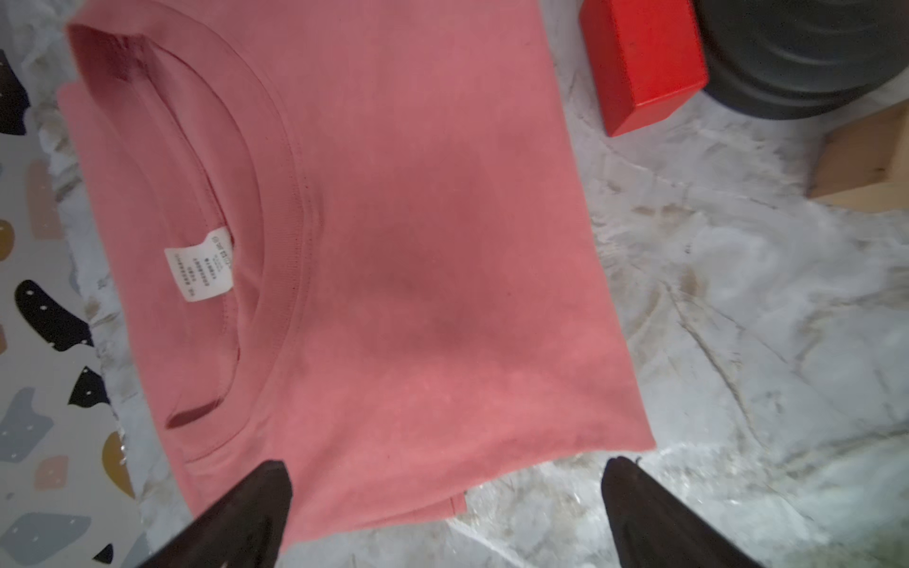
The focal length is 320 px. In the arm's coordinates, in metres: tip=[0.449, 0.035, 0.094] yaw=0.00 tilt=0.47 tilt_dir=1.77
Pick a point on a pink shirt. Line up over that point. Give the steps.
Pink shirt: pixel (418, 246)
Spot straight below the gripper: (461, 405)
Gap right in the picture: about -0.019 m
Gap up in the picture: about 0.070 m
Picture right, in the arm's axes = (cos(yaw), sin(yaw)) = (cos(0.00), sin(0.00)) = (1.000, 0.000)
Picture up, in the arm's axes = (-sin(yaw), cos(yaw)) = (0.000, 1.000)
Move = gap right * picture right + gap up * picture up = -0.019 * (1.000, 0.000) + 0.070 * (0.000, 1.000) = (-0.019, 0.070) m
Goal = tip + move = (0.449, 0.035) + (-0.019, 0.070) = (0.430, 0.105) m
Length of the move = sqrt((-0.019)^2 + 0.070^2) = 0.073 m
Already lined up (within 0.02 m)? 0.073 >= 0.02, so no
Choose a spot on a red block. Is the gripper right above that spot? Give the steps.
Red block: pixel (640, 64)
Spot straight below the gripper: (461, 405)
Gap right in the picture: about 0.073 m
Gap up in the picture: about 0.135 m
Picture right, in the arm's axes = (cos(yaw), sin(yaw)) = (cos(0.00), sin(0.00)) = (1.000, 0.000)
Picture up, in the arm's axes = (-sin(yaw), cos(yaw)) = (0.000, 1.000)
Move = gap right * picture right + gap up * picture up = 0.073 * (1.000, 0.000) + 0.135 * (0.000, 1.000) = (0.073, 0.135) m
Goal = tip + move = (0.449, 0.035) + (0.073, 0.135) = (0.522, 0.170) m
Length of the move = sqrt(0.073^2 + 0.135^2) = 0.153 m
Lined up (within 0.02 m)? 0.153 >= 0.02, so no
